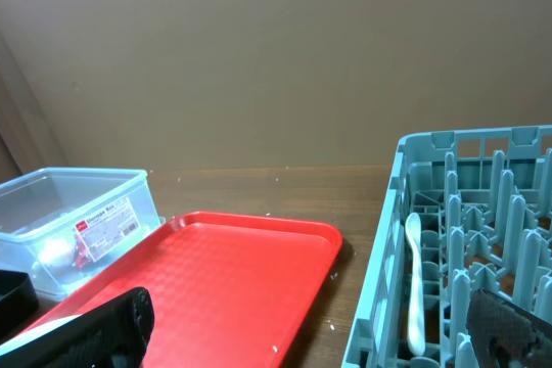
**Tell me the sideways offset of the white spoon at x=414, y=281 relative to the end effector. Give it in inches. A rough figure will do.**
right: 4

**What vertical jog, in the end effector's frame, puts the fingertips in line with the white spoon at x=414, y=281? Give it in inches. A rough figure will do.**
down: 5

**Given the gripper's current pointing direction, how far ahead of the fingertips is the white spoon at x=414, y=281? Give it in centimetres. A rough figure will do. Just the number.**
16

